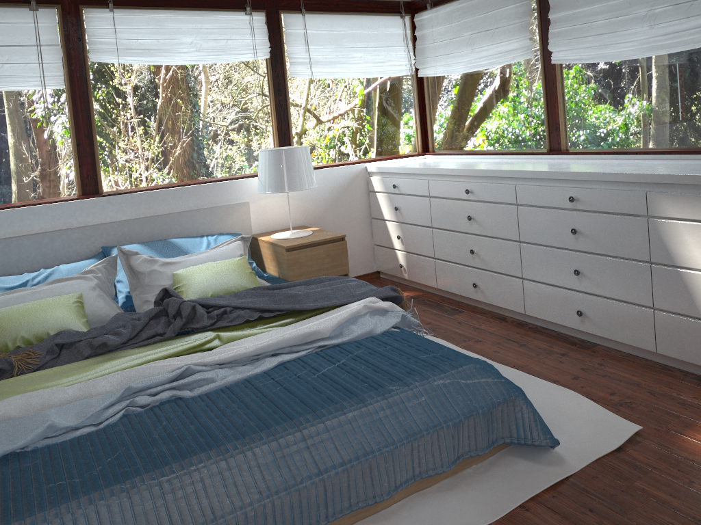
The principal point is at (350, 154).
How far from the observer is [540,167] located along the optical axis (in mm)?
3378

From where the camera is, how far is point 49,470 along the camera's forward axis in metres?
1.71

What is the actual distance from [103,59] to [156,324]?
1904 mm

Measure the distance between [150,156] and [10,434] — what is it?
2.34 m

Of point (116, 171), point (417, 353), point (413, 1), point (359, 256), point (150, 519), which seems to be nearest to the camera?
point (150, 519)

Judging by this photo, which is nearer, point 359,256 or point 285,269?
point 285,269

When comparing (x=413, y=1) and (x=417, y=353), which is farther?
(x=413, y=1)

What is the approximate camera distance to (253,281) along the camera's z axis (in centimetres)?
328

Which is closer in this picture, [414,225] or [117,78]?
[117,78]

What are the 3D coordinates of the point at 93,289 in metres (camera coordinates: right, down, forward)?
(-1.33, 0.70, 3.09)

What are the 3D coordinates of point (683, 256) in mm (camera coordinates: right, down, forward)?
(1428, 437, 2561)

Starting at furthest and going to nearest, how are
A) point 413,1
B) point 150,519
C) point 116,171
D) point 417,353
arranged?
point 413,1 > point 116,171 > point 417,353 > point 150,519

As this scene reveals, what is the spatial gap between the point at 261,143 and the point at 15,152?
5.14ft

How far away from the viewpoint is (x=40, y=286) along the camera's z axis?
309 centimetres

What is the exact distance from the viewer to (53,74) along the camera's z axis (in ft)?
11.9

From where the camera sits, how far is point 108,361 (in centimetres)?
235

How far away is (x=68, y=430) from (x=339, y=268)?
2.07m

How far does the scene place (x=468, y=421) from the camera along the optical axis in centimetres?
201

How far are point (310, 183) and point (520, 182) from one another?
4.33ft

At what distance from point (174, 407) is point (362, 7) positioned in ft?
11.5

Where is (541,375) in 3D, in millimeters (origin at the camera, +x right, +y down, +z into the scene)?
(871, 1009, 2718)

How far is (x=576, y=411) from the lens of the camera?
2344mm

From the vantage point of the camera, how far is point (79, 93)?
373cm
